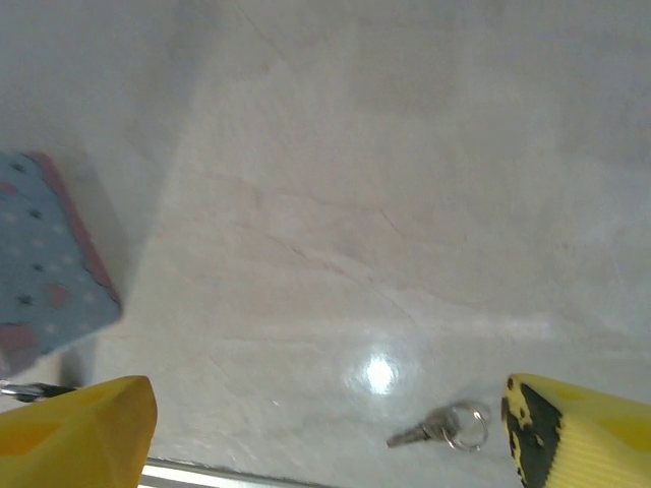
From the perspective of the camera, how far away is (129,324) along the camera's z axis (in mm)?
265

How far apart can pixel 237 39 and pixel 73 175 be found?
0.466 ft

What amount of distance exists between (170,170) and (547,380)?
20.8cm

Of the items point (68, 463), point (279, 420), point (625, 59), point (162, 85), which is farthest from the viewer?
point (279, 420)

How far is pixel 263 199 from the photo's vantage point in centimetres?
21.0

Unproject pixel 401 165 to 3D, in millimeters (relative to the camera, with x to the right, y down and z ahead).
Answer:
(37, -37, 182)

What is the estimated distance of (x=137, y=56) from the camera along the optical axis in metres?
0.217

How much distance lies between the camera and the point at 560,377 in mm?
178

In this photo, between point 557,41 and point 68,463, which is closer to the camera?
point 68,463

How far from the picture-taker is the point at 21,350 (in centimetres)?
20.6

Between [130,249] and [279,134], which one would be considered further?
[130,249]

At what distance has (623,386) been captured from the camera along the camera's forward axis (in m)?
0.170

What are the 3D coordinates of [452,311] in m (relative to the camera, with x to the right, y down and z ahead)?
(0.062, 0.031, 0.188)

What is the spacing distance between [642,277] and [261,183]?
0.173m

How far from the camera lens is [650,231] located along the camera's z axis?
0.155 metres

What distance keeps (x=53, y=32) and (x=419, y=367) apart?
11.07 inches

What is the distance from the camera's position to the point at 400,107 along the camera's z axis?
6.94 inches
